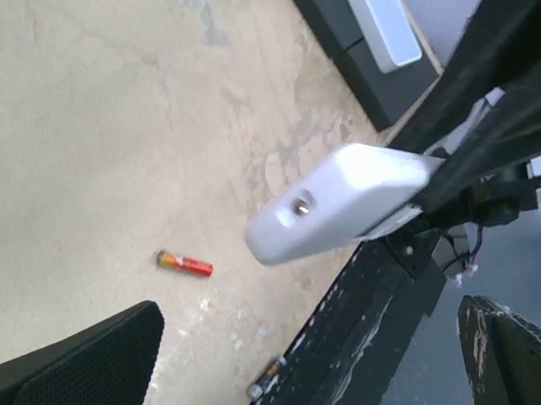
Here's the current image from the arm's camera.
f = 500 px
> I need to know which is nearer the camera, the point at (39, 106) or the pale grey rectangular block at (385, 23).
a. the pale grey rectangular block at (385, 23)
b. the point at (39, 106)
b.
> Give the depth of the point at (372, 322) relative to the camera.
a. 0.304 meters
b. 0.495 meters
b.
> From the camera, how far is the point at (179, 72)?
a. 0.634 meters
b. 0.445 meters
b.
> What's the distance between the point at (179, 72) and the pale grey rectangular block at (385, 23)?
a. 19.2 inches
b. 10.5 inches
b.
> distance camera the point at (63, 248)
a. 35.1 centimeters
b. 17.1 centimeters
a.
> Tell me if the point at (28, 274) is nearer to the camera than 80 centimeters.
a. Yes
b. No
a.
